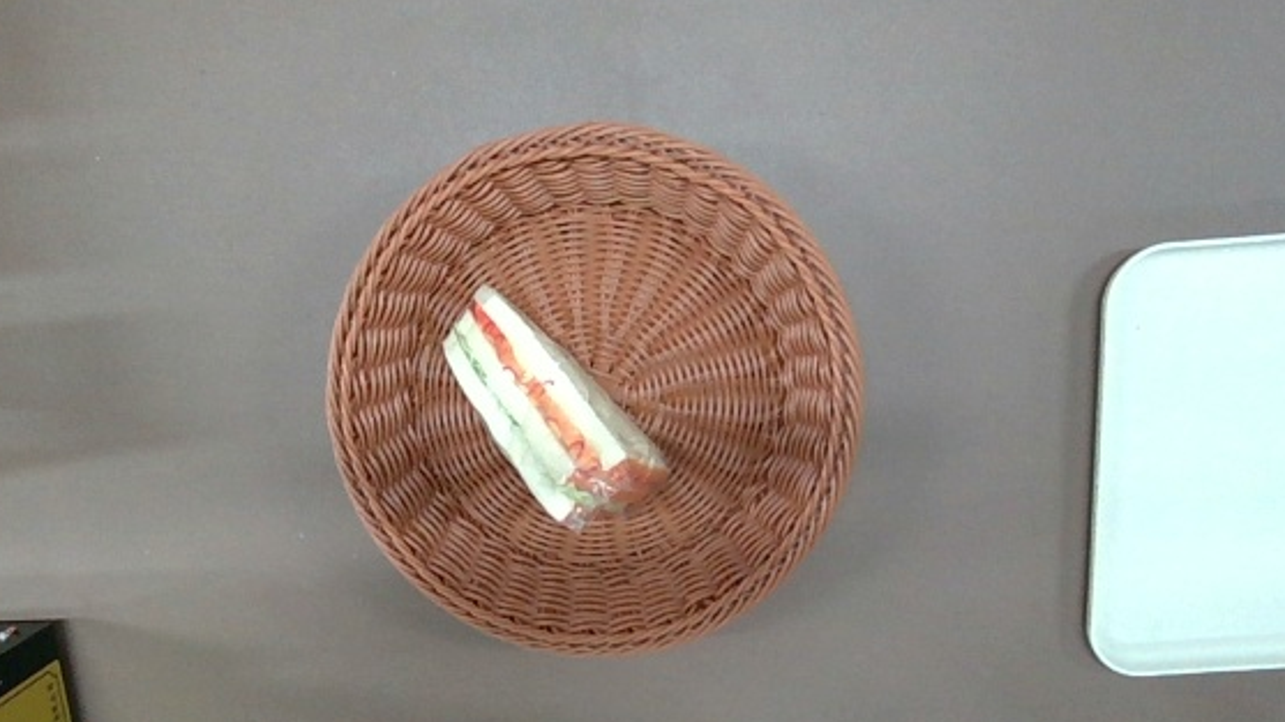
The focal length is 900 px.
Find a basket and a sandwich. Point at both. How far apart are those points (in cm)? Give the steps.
Basket: pixel (395, 273), depth ≈ 48.6 cm
Sandwich: pixel (550, 409), depth ≈ 44.6 cm
Gap in the image plane ≈ 11.6 cm
Depth gap = 48.6 − 44.6 = 4.0 cm
Total distance = √(gap in the image plane² + depth gap²) = √(11.6² + 4.0²) = 12.3 cm
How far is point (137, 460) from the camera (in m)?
0.566
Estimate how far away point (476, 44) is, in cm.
50.1
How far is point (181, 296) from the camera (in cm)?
54.1
